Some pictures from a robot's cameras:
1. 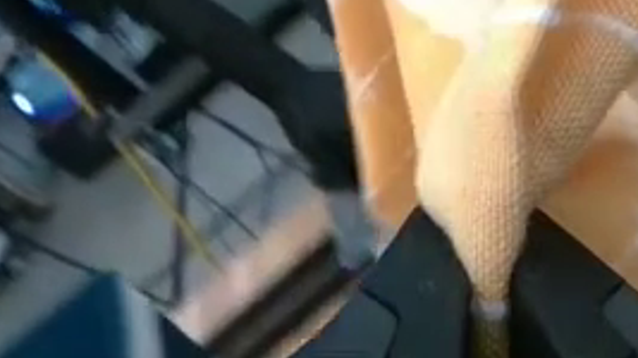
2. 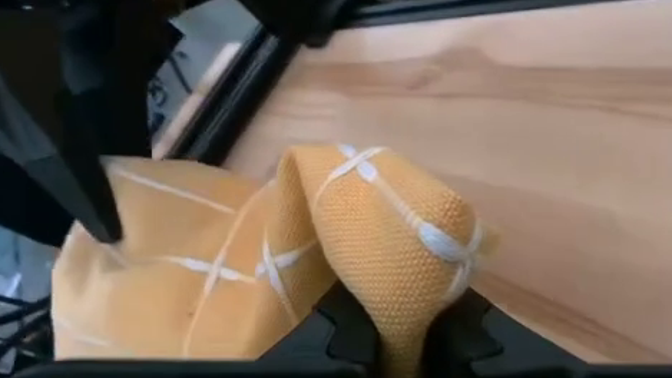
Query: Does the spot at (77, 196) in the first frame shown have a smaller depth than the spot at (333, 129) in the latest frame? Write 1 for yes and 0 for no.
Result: 0
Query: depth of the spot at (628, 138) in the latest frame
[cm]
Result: 15.7 cm.
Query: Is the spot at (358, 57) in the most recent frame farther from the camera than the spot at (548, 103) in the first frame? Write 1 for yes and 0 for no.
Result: 1
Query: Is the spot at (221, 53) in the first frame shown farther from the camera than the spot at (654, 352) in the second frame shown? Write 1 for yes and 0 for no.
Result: 1
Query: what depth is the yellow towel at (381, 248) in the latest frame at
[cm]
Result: 7.7 cm.
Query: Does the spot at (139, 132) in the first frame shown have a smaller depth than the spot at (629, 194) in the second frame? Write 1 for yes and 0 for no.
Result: 0
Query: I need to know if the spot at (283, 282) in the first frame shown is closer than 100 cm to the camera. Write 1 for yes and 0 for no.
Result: 1
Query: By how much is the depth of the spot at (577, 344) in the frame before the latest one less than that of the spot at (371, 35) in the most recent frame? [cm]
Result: 26.0 cm.
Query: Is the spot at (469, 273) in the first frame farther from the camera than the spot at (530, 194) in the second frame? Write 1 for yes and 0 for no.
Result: 0
